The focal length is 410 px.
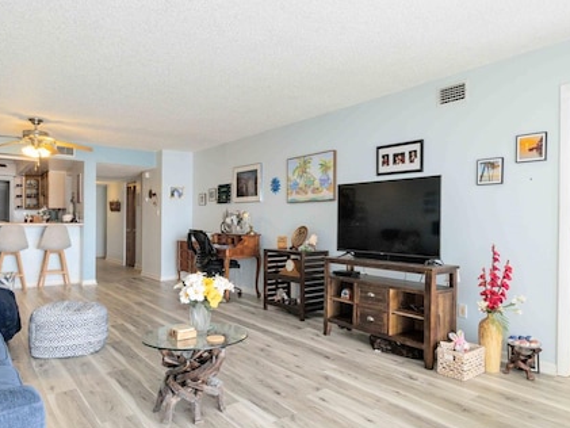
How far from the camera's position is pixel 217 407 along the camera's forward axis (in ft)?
7.68

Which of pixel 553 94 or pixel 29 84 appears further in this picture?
pixel 29 84

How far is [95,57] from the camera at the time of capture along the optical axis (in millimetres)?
3232

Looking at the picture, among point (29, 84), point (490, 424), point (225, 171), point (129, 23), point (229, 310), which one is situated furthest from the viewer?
point (225, 171)

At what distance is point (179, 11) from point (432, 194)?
2240 mm

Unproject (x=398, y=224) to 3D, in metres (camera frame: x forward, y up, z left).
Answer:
(3.53, -0.09, -0.99)

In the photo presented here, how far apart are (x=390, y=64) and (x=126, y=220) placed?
7812mm

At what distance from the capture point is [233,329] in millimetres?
2542

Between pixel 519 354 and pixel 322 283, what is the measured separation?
7.48 feet

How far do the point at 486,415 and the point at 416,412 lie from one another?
40 centimetres

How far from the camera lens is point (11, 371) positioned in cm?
188

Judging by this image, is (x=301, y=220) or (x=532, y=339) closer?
(x=532, y=339)

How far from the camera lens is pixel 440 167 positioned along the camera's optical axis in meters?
3.60

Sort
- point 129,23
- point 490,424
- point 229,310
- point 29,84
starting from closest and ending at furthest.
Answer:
point 490,424
point 129,23
point 29,84
point 229,310

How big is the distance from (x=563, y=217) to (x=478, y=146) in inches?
33.6

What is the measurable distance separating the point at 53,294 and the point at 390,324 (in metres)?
5.00

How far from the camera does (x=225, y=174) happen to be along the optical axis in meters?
6.61

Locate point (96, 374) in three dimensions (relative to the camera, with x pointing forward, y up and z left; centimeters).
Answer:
(284, -113, 132)

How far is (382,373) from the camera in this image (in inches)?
114

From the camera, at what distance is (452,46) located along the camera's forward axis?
9.76 feet

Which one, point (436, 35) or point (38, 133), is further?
point (38, 133)

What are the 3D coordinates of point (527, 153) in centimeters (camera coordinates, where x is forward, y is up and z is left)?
(303, 45, -181)

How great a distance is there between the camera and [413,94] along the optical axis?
3.84m
